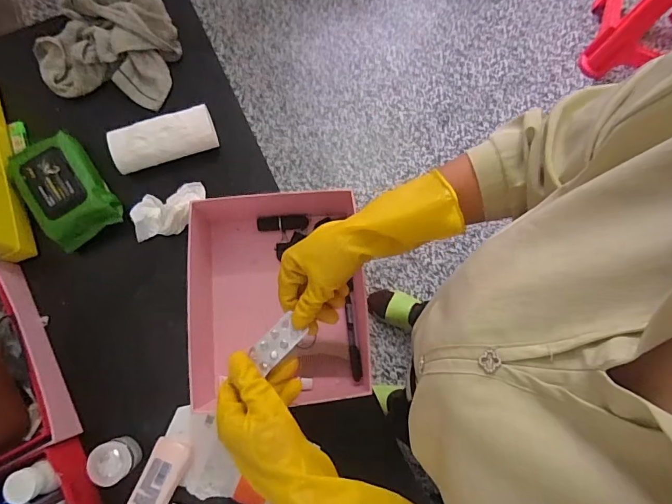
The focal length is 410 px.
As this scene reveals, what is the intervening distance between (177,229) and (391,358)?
0.871 m

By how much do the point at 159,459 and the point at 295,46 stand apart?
55.65 inches

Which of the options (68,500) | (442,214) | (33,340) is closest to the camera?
(442,214)

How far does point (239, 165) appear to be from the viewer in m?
0.653

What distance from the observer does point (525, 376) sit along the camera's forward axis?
0.226 m

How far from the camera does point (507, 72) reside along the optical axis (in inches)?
58.49

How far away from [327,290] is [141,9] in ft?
1.784

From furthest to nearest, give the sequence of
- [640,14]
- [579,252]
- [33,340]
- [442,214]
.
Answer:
1. [640,14]
2. [33,340]
3. [442,214]
4. [579,252]

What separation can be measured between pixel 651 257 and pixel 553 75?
157.5 centimetres

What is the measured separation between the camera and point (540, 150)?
361mm

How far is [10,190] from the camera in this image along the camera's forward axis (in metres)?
0.564

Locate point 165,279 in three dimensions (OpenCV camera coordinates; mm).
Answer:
(-248, 40, 592)

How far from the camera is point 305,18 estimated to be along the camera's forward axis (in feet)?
4.944

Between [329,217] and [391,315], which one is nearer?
[329,217]

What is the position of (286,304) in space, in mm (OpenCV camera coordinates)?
(-51, 55, 425)

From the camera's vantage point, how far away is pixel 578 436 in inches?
7.76

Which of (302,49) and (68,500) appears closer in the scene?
(68,500)

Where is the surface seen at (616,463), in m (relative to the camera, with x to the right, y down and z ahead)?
(0.126, 0.094, 0.182)

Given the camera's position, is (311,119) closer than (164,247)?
No

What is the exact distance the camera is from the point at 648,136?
230mm

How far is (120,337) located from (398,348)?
0.878 meters

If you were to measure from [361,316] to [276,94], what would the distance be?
1.136m

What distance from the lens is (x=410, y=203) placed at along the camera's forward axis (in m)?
0.390
